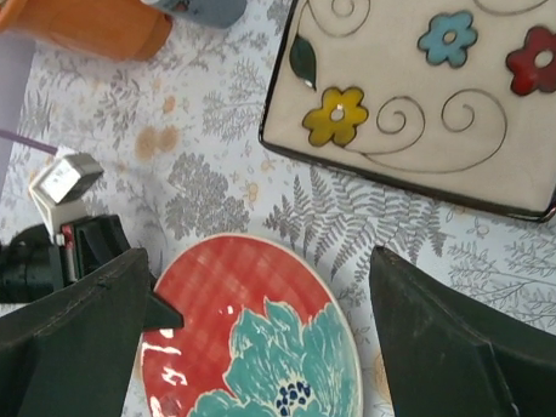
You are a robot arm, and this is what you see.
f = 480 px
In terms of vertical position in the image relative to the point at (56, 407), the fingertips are further up.
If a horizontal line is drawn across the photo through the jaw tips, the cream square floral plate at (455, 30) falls above it.
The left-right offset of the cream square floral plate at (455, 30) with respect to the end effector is 12 cm right.
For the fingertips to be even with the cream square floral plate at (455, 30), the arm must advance 18 cm.
